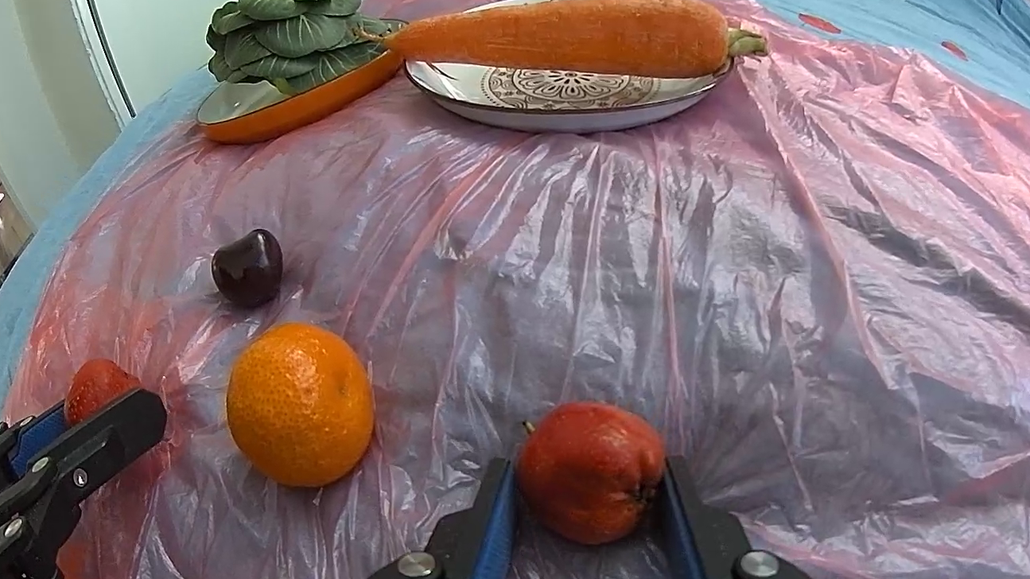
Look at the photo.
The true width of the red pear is 3.1 cm.
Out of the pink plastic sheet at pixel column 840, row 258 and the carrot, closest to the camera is the pink plastic sheet.
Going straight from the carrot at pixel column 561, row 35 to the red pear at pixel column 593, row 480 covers 22.1 cm.
